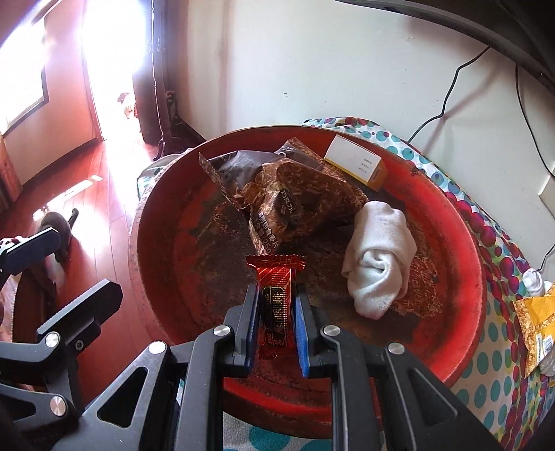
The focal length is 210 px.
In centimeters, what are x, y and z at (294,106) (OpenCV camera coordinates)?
(5.9, -42.2, 60.7)

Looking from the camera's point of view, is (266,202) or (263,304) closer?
(263,304)

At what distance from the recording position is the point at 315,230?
15.8 cm

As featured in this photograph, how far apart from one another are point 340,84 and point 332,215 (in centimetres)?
48.6

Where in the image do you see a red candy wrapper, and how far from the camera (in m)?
[276, 278], 0.113 m

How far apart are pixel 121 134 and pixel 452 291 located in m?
2.954

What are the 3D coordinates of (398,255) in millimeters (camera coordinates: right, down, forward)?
(78, 12, 121)

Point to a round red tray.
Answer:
[475,278]

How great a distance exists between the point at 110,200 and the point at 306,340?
1544mm

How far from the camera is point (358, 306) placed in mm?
131

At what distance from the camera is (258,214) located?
140 millimetres

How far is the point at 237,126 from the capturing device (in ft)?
3.142

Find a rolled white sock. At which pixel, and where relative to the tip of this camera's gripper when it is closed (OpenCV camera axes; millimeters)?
(378, 257), offset (64, -23, -4)

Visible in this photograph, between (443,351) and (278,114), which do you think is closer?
(443,351)

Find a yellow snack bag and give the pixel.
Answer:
(538, 323)

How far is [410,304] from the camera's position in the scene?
0.149 meters

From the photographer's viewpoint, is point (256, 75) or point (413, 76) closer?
point (413, 76)

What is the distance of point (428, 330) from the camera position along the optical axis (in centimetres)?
13.2

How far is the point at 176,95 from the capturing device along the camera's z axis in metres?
1.655

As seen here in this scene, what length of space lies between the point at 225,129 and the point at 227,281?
1.140m

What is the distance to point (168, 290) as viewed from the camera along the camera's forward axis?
135 millimetres
